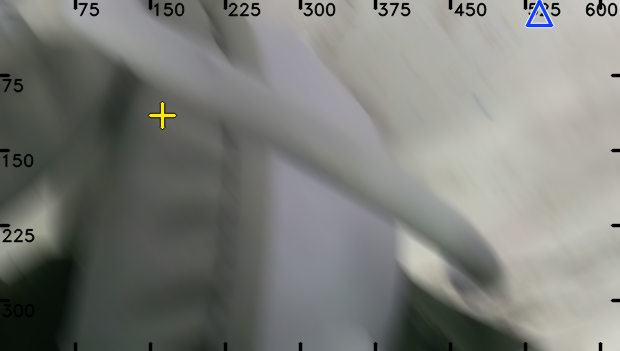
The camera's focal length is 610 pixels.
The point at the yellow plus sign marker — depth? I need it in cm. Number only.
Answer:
9.4
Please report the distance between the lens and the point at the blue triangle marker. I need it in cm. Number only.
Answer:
16.0
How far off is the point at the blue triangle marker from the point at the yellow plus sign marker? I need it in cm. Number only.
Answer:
10.8
